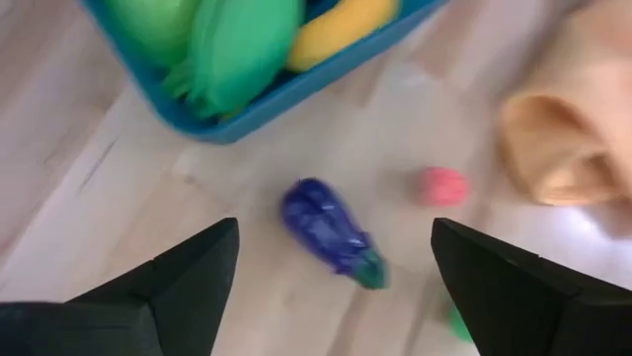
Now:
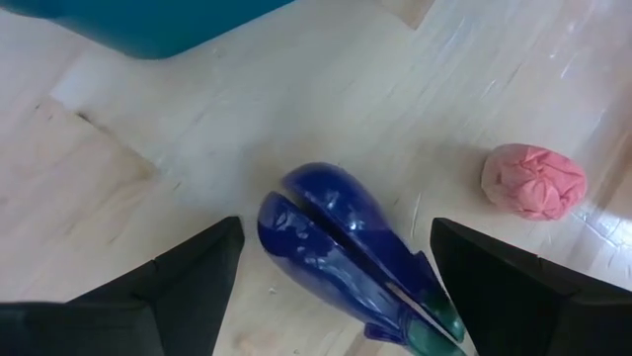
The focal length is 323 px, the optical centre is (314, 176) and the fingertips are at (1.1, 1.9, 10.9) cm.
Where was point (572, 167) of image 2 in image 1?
[457, 176]
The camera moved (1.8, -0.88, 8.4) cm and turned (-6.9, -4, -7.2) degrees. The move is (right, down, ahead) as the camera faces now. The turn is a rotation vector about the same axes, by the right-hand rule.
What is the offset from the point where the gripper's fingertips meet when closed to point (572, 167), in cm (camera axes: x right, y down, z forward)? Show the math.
Match in image 1: (457, 176)
Lens distortion: small
With the camera's turn undone = (457, 176) rotated by (6.9, 4, 7.2) degrees = (487, 156)
Parallax in x = 487 - 572 = -85 px
Pixels from centre = 487 - 314 = 173 px
Depth = (focal length × move right - pixels from centre × move ahead) / parallax = (323 × 1.8 - 173 × 8.4) / (-85) = (581.4 - 1453.2) / (-85) = -871.8 / (-85) = 10.3 cm
Right of the camera ≈ 8.4 cm
Down from the camera ≈ -0.3 cm
From the fingertips = (right, down, depth) - fingertips = (8.4, -0.3, 10.3) - (1.1, 1.9, 10.9) = (7.3, -2.2, -0.6) cm
Would closing now pinch that exact spot? no
